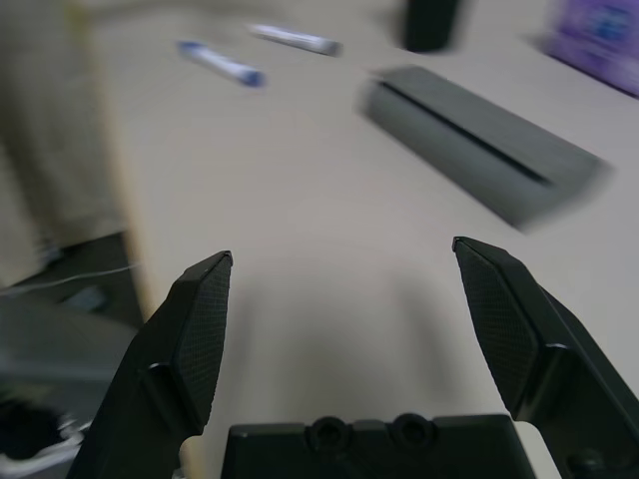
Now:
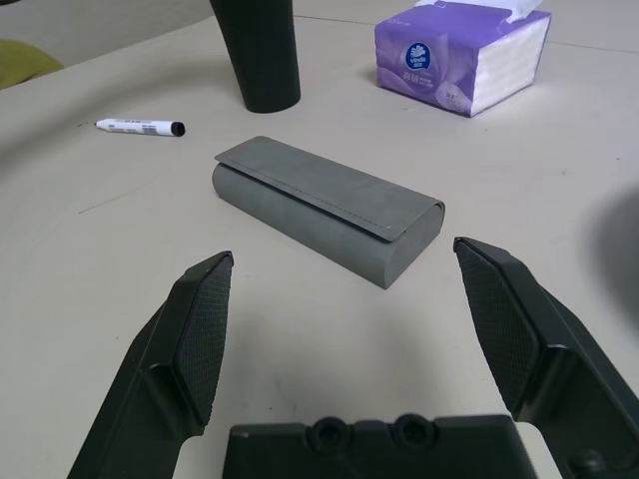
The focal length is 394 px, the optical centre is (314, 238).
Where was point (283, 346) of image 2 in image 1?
[412, 248]
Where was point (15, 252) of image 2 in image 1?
[177, 116]
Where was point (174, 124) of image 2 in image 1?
[329, 42]
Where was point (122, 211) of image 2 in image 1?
[272, 105]
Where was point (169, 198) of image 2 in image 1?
[317, 104]
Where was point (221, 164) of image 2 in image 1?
[379, 82]
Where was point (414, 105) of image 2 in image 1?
[582, 78]
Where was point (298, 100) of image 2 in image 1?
[456, 48]
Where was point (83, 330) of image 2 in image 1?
[230, 189]
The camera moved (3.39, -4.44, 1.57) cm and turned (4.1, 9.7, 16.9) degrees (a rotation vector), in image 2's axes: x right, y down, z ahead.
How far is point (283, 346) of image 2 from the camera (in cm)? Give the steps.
Match in image 1: (412, 248)
Lens distortion: small
Corrected for the turn = (412, 248) rotated by (-4.1, -9.7, -16.9) degrees = (347, 257)
Parallax in y = 257 - 346 = -89 px
Pixels from centre = 257 - 238 = 19 px
Depth = (focal length * move down - pixels from centre * move ahead) / parallax = (394 * (-4.44) - 19 * 1.57) / (-89) = (-1749.36 - 29.83) / (-89) = -1779.19 / (-89) = 20.0 cm
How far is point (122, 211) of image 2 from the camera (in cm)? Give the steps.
Match in image 1: (272, 105)
Lens distortion: small
Corrected for the turn = (272, 105) rotated by (-4.1, -9.7, -16.9) degrees = (171, 159)
Parallax in y = 159 - 211 = -52 px
Pixels from centre = 159 - 238 = -79 px
Depth = (focal length * move down - pixels from centre * move ahead) / parallax = (394 * (-4.44) - (-79) * 1.57) / (-52) = (-1749.36 - (-124.03)) / (-52) = -1625.33 / (-52) = 31.3 cm
